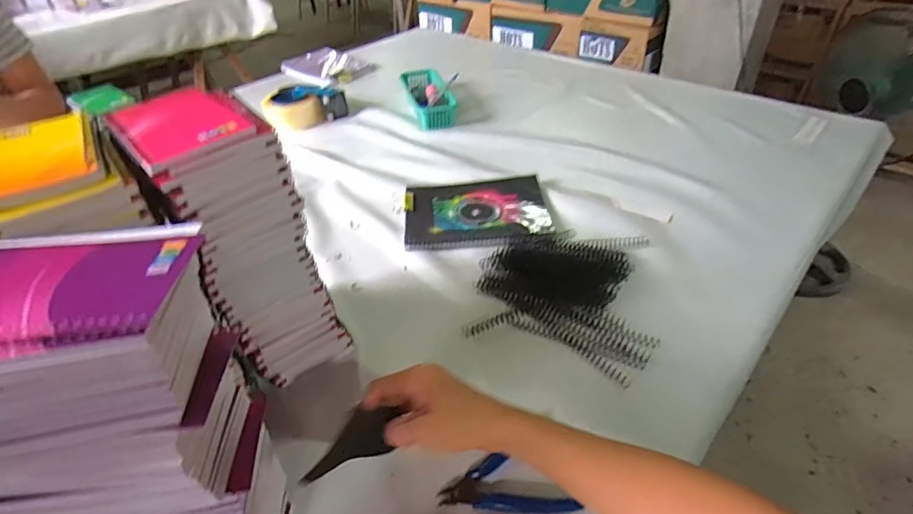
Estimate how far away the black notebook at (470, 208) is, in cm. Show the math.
Edge pixels: (404, 225), (550, 210)
Actual span ≈ 22.1 cm
Apparent span = √((550 - 404)² + (225 - 210)²) = 147 px
Focal length ≈ 480 px
Distance from the camera = focal length × actual span / apparent span = 480 × 22.1 / 147 = 72.2 cm
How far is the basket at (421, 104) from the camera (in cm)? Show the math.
Edge pixels: (418, 69), (445, 128)
Actual span ≈ 13.7 cm
Apparent span = √((445 - 418)² + (128 - 69)²) = 65 px
Distance from the camera = focal length × actual span / apparent span = 480 × 13.7 / 65 = 101.2 cm
